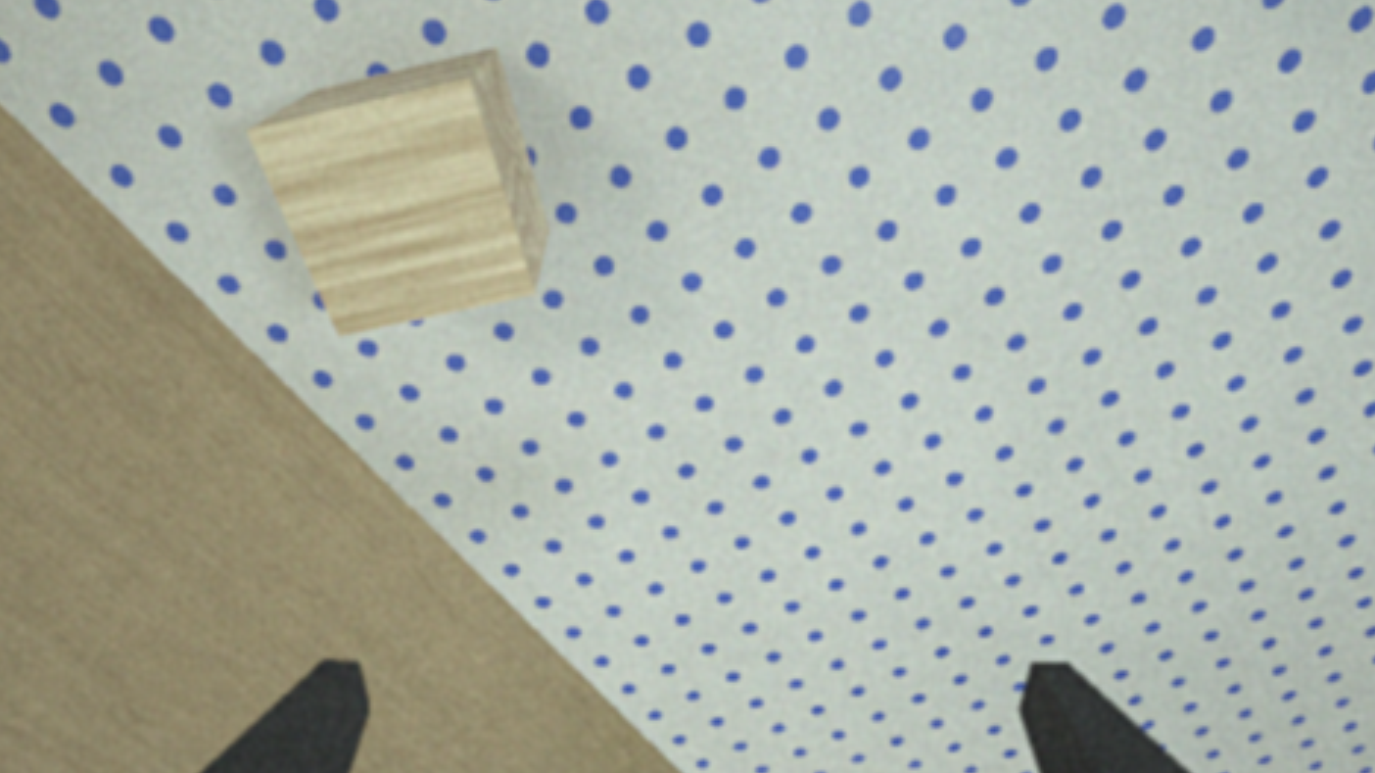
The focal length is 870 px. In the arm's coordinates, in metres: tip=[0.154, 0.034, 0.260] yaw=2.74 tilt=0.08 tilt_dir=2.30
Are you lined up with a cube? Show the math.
Cube: at (409, 192)
Spot straight below the gripper: (654, 274)
Offset right in the picture ≈ -0.056 m
Offset up in the picture ≈ 0.039 m
Picture right, in the arm's axes = (cos(yaw), sin(yaw)) = (cos(2.74), sin(2.74)) = (-0.920, 0.391)
Picture up, in the arm's axes = (-sin(yaw), cos(yaw)) = (-0.391, -0.920)
Move = offset right × picture right + offset up × picture up = -0.056 × (-0.920, 0.391) + 0.039 × (-0.391, -0.920) = (0.036, -0.058) m
New position = tip + move = (0.154, 0.034) + (0.036, -0.058) = (0.190, -0.024) m
Distance to move = √(0.036² + (-0.058)²) = 0.068 m
Lined up (within 0.02 m)? 0.068 ≥ 0.02, so no
